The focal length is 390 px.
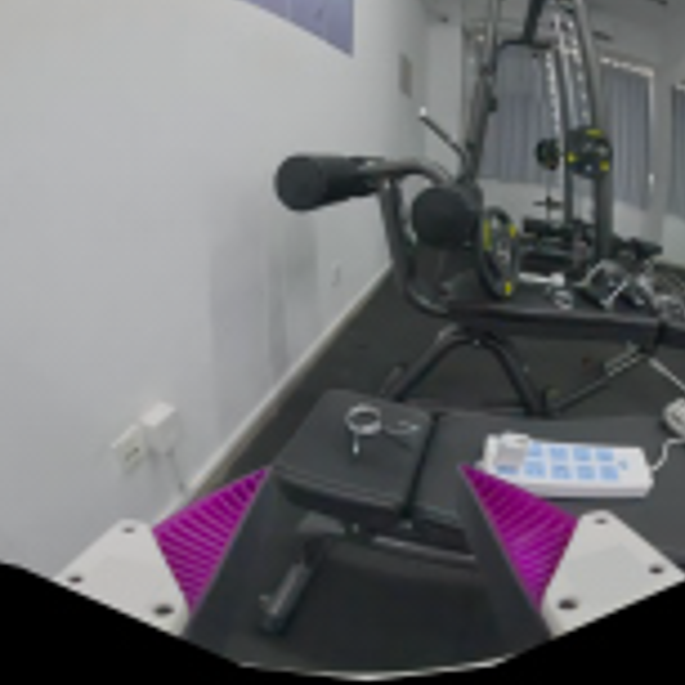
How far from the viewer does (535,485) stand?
20.02 inches

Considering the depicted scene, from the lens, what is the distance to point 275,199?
1261mm

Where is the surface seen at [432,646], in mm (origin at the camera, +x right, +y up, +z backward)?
(196, -733, -698)

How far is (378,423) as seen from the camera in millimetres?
689

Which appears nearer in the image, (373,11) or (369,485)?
(369,485)

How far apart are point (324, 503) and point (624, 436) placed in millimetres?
567

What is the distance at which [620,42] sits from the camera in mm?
2389

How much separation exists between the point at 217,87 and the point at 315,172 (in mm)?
391

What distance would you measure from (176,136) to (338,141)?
1.024 meters

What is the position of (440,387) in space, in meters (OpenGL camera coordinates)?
(0.441, -0.204, -1.721)

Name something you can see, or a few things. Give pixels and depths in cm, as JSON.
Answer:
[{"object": "wall socket", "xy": [132, 449], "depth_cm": 82.2}, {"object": "white wall", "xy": [114, 208], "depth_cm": 66.9}, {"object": "dark desk", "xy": [391, 463], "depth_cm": 61.5}]

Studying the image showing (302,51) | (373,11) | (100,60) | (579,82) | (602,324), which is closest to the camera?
(100,60)

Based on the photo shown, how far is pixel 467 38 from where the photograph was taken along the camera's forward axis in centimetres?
289.4

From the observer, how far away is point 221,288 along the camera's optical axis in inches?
43.18

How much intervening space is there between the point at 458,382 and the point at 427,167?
1.052m

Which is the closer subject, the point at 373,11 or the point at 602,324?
the point at 602,324

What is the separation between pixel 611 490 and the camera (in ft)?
1.541

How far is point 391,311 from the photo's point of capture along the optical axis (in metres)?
2.346
